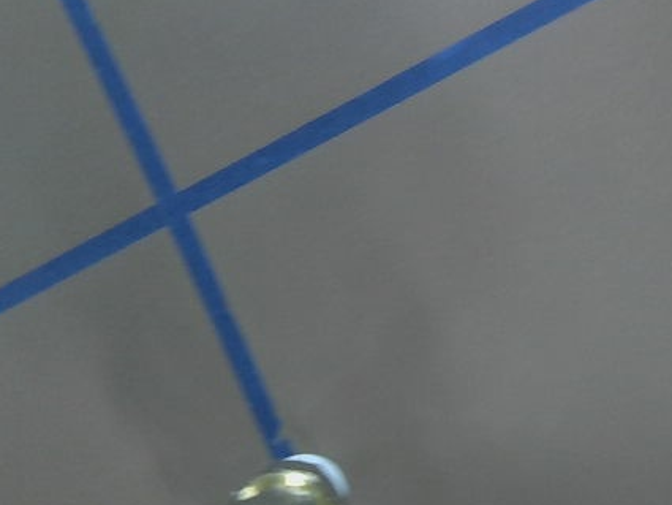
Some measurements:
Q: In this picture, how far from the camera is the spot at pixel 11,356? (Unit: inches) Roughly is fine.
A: 13 in
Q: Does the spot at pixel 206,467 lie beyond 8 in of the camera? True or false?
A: true
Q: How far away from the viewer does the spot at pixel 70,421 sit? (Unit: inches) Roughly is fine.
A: 13 in
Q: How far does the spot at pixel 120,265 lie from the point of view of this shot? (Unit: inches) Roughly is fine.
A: 13 in
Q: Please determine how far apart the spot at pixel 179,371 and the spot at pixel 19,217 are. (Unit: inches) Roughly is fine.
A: 4 in
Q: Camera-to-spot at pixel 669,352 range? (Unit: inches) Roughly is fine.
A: 11 in
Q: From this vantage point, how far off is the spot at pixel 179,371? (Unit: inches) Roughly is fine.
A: 12 in
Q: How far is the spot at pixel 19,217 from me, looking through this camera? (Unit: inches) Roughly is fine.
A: 13 in
